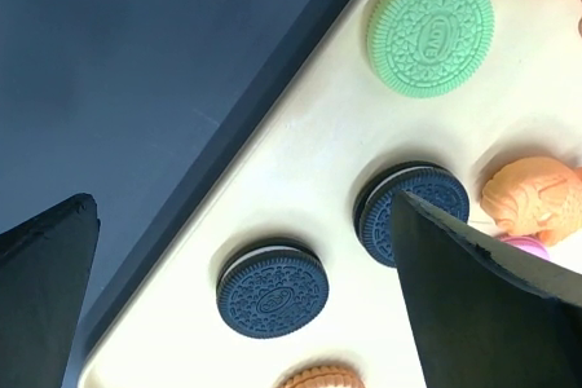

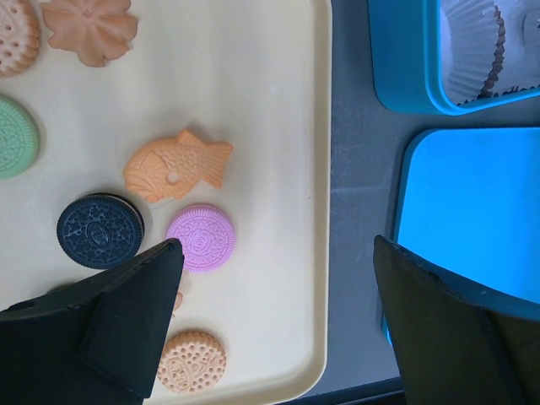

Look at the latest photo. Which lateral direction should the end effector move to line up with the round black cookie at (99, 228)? left
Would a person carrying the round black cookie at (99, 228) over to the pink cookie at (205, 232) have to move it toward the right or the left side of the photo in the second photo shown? right
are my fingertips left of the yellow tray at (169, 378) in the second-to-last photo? no
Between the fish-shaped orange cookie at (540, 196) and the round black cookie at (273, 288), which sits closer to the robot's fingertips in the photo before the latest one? the round black cookie
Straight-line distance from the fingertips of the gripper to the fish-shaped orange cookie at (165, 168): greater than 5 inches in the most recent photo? no
